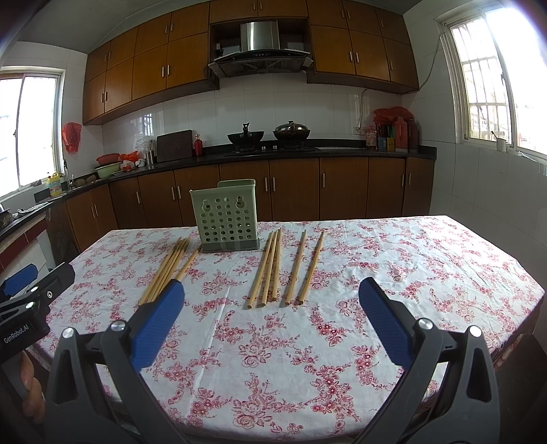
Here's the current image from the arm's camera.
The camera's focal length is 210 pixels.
* **the spot at pixel 264,63 observed depth:** 1.4 m.
* **the spot at pixel 355,265 to the spot at pixel 155,145 dist:** 2.3 m.
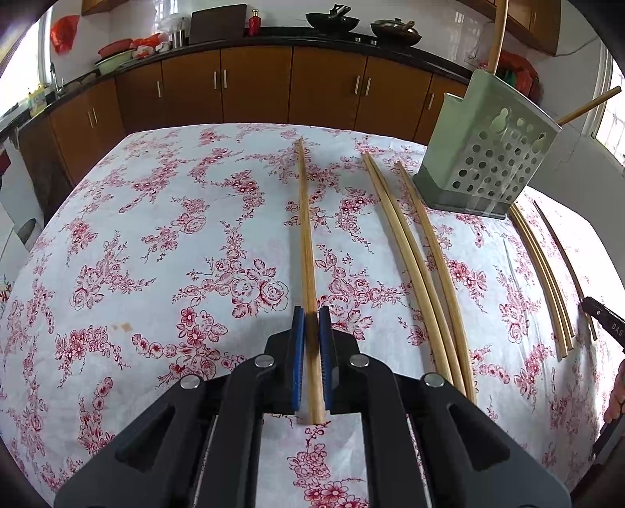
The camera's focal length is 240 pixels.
* **the spot at pixel 436,73 observed depth:** 0.9 m.
* **the spot at pixel 245,299 to the spot at pixel 436,73 dist:** 1.4 m.
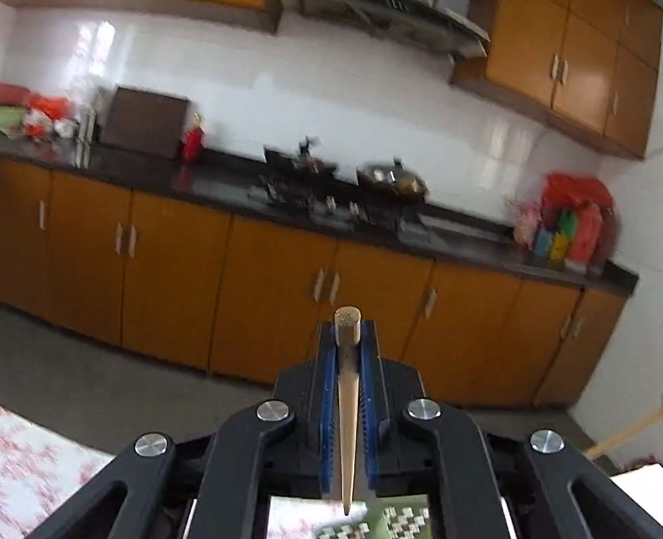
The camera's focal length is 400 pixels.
* **the spot at pixel 645,352 observed depth:** 1.4 m.
* **the spot at pixel 645,352 to the spot at pixel 523,252 dist:** 0.8 m.
